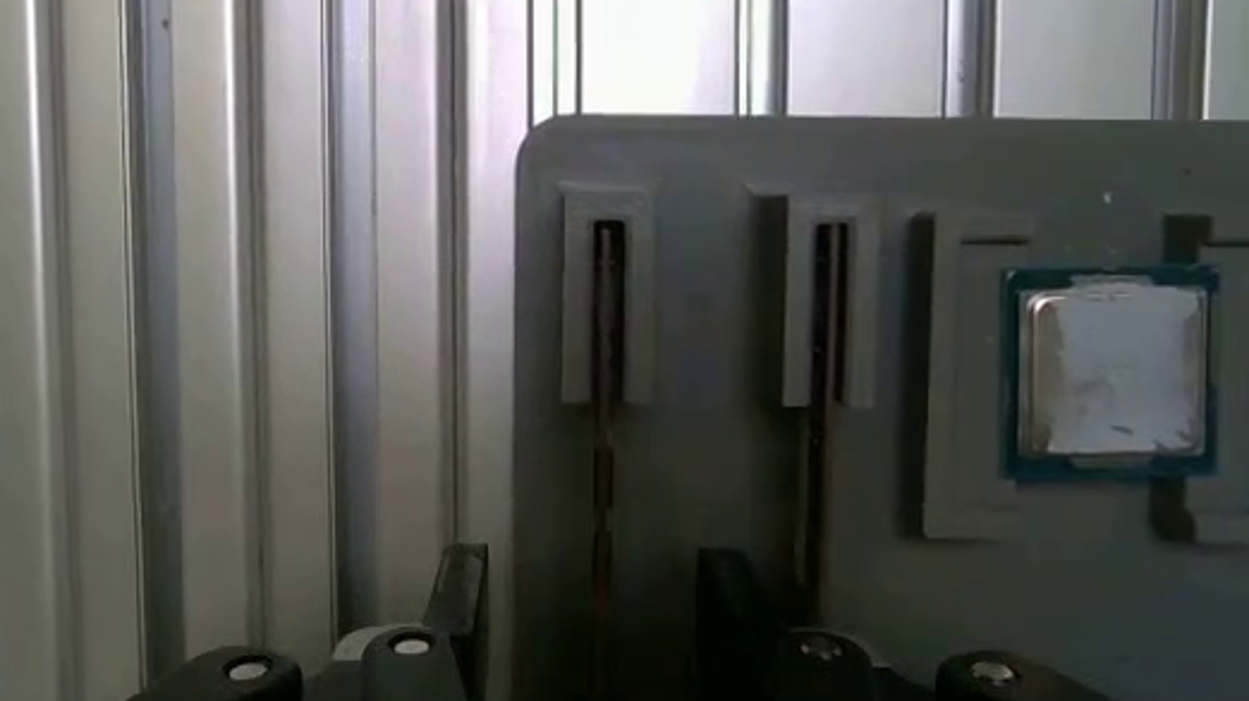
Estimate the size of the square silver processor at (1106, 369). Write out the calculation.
True size ≈ 3.2 cm
Opposite edges: (1019, 367), (1206, 372)
Size in the image = √((1206 − 1019)² + (372 − 367)²) = 187 px
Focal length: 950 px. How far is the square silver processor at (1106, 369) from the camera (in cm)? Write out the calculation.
Distance = focal length × true size / size in the image = 950 × 3.2 / 187 = 16.3 cm
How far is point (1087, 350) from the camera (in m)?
0.160
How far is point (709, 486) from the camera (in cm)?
17.6
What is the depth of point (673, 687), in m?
0.179
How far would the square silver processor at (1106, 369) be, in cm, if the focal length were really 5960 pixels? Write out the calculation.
Distance = focal length × true size / size in the image = 5960 × 3.2 / 187 = 102.0 cm
